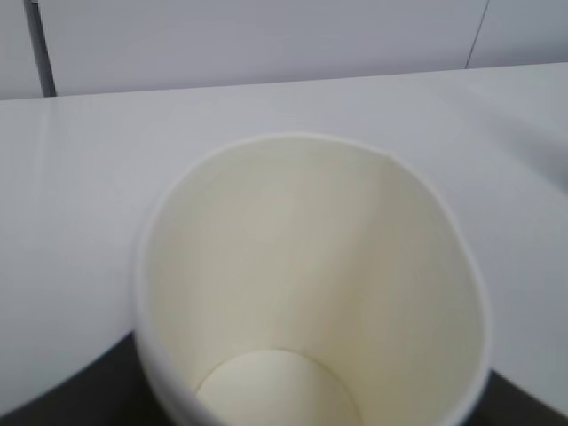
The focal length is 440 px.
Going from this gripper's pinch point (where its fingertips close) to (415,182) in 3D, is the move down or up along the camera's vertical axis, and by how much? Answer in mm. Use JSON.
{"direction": "up", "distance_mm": 41}

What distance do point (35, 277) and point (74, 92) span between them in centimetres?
18.7

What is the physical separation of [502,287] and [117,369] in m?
0.166

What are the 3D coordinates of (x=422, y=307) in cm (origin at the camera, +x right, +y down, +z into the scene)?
(3.3, 2.6, 10.3)

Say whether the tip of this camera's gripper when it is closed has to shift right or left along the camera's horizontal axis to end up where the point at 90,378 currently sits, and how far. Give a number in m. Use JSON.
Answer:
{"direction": "left", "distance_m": 0.036}

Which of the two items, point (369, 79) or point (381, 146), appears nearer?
point (381, 146)

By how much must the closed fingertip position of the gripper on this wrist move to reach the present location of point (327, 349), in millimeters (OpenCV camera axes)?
(12, 18, 23)

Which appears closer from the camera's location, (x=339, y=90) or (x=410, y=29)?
(x=339, y=90)

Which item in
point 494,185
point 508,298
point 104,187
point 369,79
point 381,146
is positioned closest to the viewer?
point 508,298

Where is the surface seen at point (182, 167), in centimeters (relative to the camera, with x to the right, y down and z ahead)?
(-5.7, -1.7, 24.3)

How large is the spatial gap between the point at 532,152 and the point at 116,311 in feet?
0.931

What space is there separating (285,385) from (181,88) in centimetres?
26.5

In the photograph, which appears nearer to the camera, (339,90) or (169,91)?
(169,91)

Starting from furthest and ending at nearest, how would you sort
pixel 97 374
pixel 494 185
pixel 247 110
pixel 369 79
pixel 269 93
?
pixel 369 79, pixel 269 93, pixel 247 110, pixel 494 185, pixel 97 374

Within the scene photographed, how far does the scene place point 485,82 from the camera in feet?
1.388

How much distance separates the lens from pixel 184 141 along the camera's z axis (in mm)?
267

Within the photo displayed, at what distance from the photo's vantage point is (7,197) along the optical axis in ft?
0.676

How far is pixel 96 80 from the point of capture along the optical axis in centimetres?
31.4

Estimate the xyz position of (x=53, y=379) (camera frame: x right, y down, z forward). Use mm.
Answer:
(-71, 56, 136)

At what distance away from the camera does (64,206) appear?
0.205 m

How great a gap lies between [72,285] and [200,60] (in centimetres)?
22.3

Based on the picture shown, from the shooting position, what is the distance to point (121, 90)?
0.326 meters

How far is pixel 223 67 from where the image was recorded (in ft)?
1.153

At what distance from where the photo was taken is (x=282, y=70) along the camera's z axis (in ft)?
1.236

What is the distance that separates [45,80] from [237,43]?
140 millimetres

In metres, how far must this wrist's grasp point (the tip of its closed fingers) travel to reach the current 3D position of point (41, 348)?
0.086

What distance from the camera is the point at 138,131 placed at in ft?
0.892
